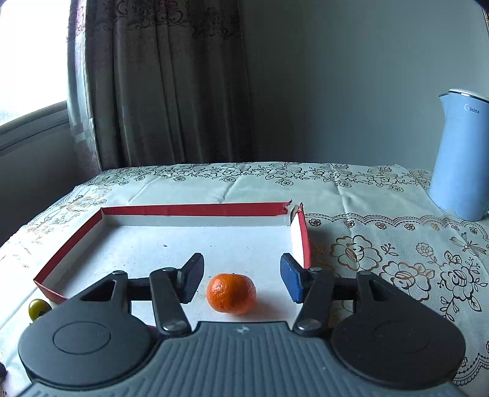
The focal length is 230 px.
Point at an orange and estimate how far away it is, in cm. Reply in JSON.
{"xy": [229, 293], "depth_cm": 17.2}
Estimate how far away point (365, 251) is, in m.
0.249
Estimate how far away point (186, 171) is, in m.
0.549
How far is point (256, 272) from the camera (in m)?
0.243
